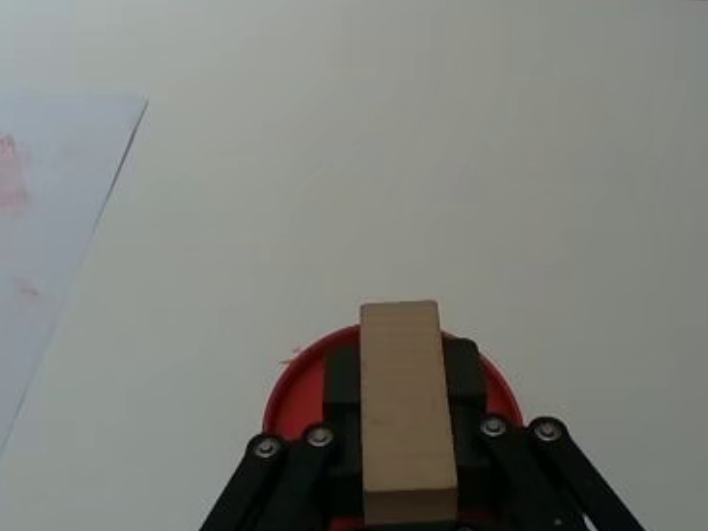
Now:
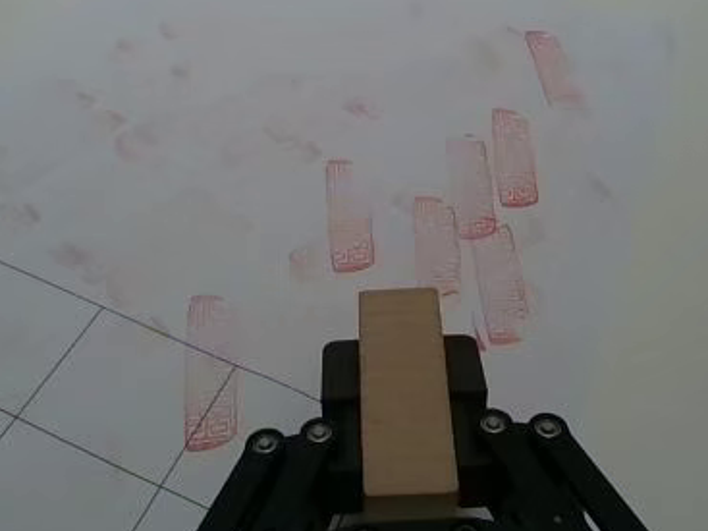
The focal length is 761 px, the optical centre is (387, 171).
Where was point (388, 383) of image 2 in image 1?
moved
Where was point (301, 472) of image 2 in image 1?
on the gripper
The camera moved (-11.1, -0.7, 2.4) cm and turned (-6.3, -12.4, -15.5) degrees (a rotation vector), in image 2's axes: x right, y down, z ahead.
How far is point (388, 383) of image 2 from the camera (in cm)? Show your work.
Same point in image 1: it moved, so can't triangulate
Depth ≈ 16.0 cm
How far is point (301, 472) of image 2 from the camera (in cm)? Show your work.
Same point in image 1: it moves with the camera, so can't triangulate
Depth ≈ 14.6 cm
